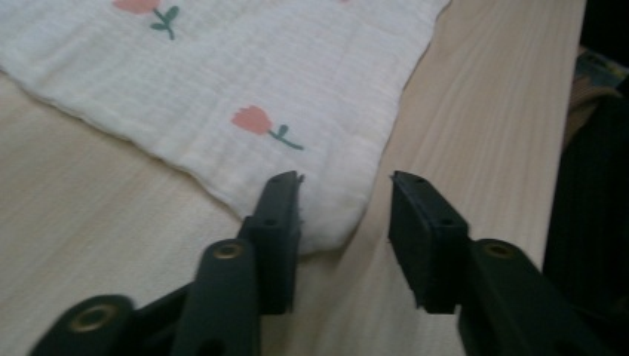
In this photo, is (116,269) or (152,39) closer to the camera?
(116,269)

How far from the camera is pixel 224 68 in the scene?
13.8cm

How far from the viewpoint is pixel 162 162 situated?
0.115 m

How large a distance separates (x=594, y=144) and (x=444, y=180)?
19.5 cm

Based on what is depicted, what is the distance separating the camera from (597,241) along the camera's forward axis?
0.200 m

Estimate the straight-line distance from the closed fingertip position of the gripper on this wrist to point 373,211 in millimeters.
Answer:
17

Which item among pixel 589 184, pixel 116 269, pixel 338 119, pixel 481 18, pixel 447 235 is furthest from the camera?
pixel 589 184

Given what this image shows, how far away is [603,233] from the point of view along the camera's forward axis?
7.93 inches

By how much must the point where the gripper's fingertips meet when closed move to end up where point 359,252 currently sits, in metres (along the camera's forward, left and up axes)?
(0.002, -0.007, -0.019)

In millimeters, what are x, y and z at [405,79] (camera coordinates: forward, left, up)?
(158, -45, 49)

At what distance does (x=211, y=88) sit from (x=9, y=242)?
0.083 meters

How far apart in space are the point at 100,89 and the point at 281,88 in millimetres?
70

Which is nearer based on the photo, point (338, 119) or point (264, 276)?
point (264, 276)

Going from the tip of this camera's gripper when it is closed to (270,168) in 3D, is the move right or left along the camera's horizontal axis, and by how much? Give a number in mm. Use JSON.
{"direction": "left", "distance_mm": 26}

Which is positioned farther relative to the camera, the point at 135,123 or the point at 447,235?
the point at 135,123

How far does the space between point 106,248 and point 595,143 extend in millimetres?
320

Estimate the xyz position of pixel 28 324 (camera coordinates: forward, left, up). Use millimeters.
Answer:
(88, 78, -40)

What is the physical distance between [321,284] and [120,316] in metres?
0.066

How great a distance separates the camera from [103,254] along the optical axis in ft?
0.323

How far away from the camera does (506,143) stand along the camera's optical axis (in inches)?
6.04

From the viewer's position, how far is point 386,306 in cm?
10.9

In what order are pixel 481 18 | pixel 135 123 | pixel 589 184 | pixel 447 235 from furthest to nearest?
pixel 589 184
pixel 481 18
pixel 135 123
pixel 447 235

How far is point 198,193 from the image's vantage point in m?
0.113

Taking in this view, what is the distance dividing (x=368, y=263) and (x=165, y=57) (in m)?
0.117

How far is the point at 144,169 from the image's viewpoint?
11.2 cm

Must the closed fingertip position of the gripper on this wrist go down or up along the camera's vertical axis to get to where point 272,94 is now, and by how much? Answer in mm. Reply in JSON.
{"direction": "up", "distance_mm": 43}

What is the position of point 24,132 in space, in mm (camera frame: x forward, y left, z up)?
(109, 99, 16)
